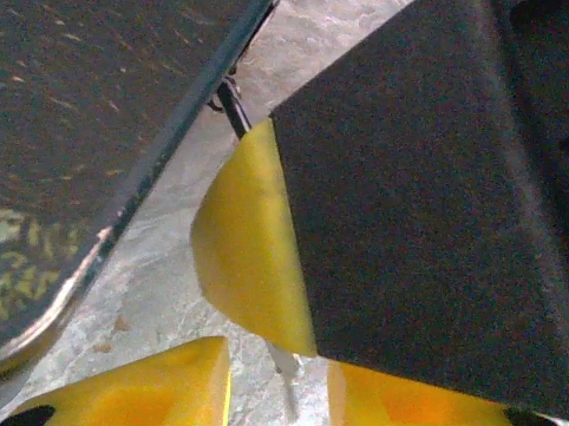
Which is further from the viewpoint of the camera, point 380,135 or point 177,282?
point 177,282

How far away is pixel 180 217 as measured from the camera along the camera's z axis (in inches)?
6.13

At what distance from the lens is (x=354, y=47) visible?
62 mm

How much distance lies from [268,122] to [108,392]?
48 millimetres

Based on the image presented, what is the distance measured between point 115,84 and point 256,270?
0.124 feet

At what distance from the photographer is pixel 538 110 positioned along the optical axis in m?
0.057

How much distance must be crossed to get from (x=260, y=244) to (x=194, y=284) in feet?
0.288

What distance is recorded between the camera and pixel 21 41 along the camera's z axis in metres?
0.067

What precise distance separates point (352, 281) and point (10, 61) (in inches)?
2.29

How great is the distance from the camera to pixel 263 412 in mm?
146

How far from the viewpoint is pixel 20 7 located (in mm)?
69

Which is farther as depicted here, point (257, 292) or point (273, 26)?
point (273, 26)

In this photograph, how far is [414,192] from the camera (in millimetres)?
55

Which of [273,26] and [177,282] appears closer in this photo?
[177,282]

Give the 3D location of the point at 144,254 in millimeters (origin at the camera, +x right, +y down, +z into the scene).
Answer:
(-44, 13, 144)

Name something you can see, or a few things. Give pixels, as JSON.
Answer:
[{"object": "key", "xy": [283, 362]}]

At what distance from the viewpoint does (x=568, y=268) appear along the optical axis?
51mm

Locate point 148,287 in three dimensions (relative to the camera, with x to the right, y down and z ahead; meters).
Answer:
(-0.041, 0.022, 0.140)
